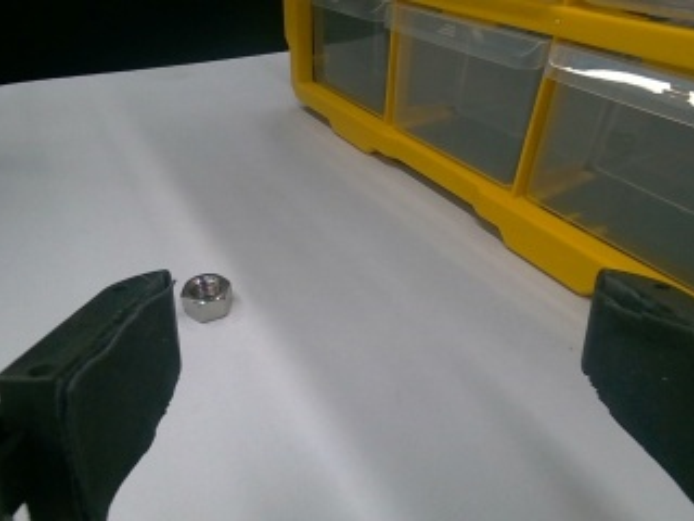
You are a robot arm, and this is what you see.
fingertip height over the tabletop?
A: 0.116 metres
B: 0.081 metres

B

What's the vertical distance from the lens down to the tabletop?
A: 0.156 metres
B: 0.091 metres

A

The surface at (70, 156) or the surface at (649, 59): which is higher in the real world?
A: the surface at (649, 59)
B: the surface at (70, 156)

A

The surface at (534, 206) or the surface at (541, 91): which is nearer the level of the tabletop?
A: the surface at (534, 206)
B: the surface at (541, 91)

A

